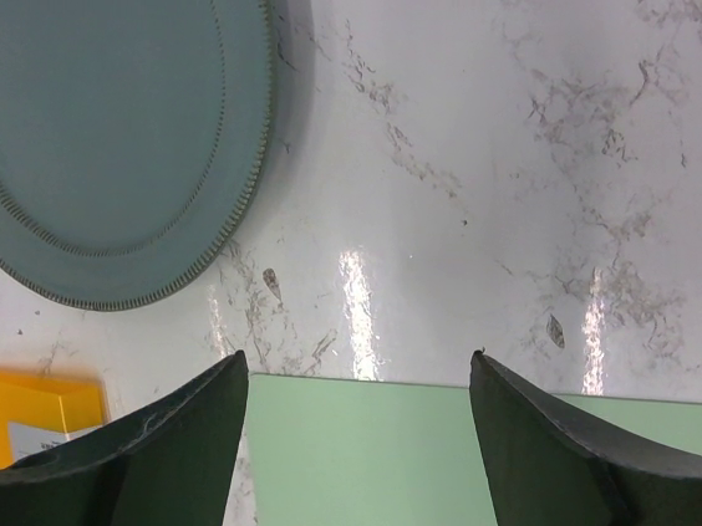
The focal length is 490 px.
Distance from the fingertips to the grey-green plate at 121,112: 17.1cm.
